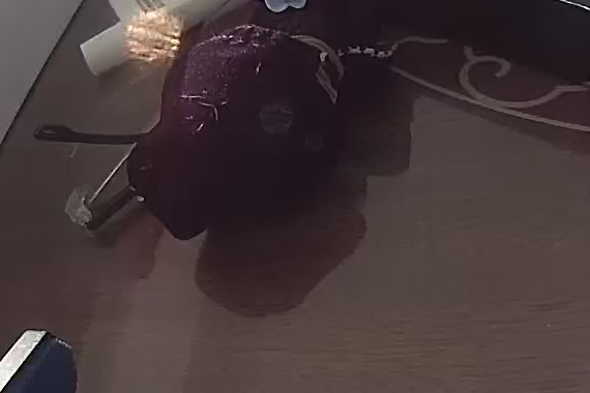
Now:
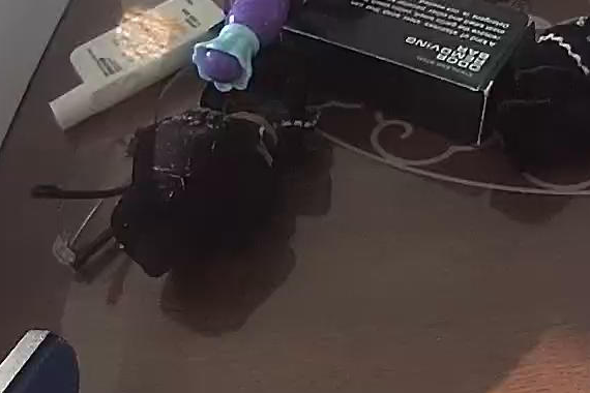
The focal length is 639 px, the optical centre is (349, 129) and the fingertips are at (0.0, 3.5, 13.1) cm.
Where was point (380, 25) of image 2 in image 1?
out of view
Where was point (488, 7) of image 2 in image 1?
out of view
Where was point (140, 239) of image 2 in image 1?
[161, 186]
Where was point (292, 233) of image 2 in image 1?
[361, 194]
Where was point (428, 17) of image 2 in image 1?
out of view
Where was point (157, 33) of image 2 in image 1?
out of view
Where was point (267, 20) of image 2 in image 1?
out of view
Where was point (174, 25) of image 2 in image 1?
out of view
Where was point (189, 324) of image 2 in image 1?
[229, 303]
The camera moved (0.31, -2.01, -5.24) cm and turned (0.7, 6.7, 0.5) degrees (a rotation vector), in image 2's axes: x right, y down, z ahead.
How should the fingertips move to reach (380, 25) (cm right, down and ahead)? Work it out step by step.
In image 1: out of view, so can't triangulate
Depth by eye ≈ 28.4 cm
Right of the camera = (x − centre x) × depth ÷ focal length = (380 − 349) × 28.4 ÷ 639 = 1.4 cm
Down from the camera = (y − centre y) × depth ÷ focal length = (25 − 129) × 28.4 ÷ 639 = -4.6 cm
From the fingertips = (right, down, depth) − fingertips = (1.4, -4.6, 28.4) − (0.0, 3.5, 13.1) = (1.4, -8.1, 15.3) cm
Would closing now pinch that exact spot? no
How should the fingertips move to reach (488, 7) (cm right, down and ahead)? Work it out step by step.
In image 1: out of view, so can't triangulate
Depth by eye ≈ 28.5 cm
Right of the camera ≈ 6.3 cm
Down from the camera ≈ -5.6 cm
From the fingertips = (right, down, depth) − fingertips = (6.3, -5.6, 28.5) − (0.0, 3.5, 13.1) = (6.3, -9.1, 15.4) cm
Would closing now pinch that exact spot? no
